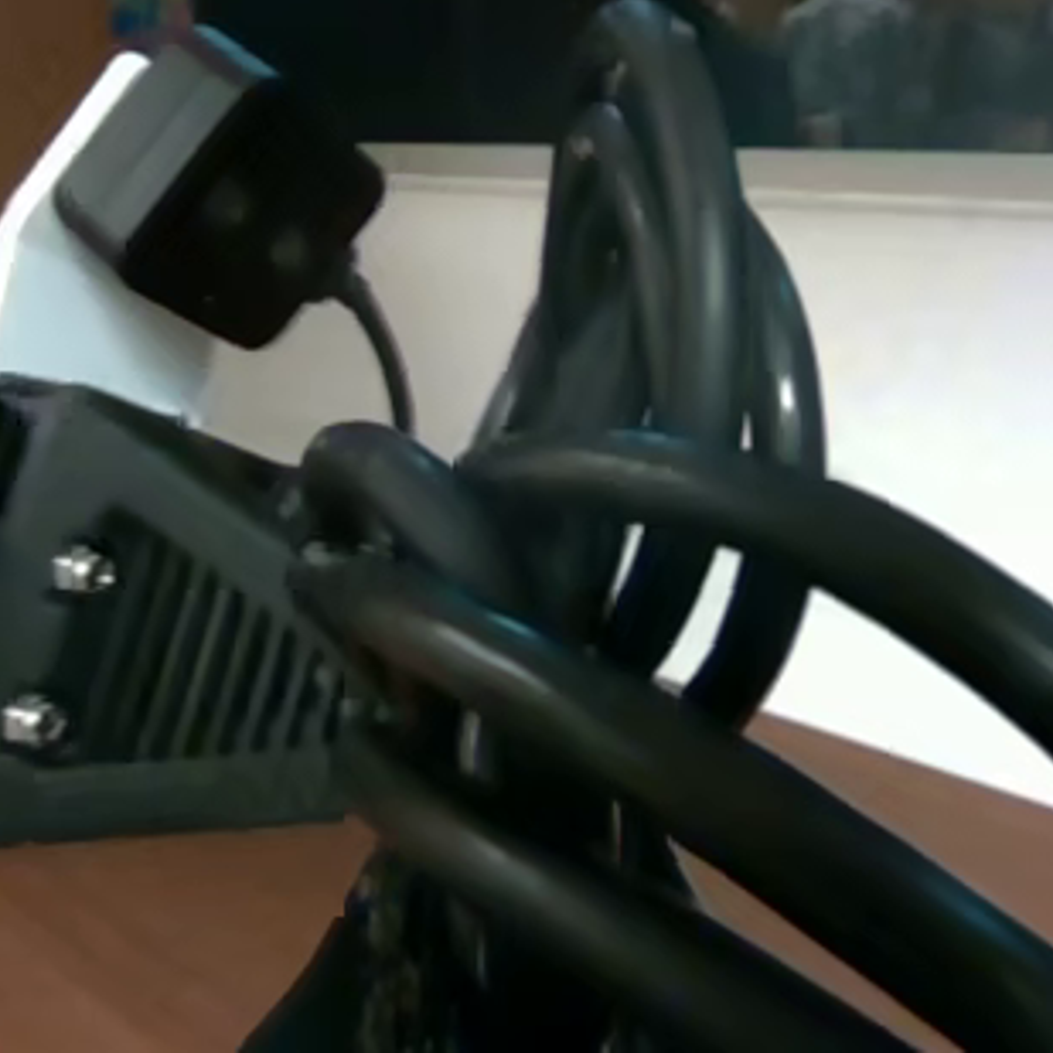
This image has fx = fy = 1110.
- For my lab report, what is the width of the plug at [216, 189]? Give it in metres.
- 0.049 m.
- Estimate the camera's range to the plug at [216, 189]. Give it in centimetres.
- 18.3 cm.
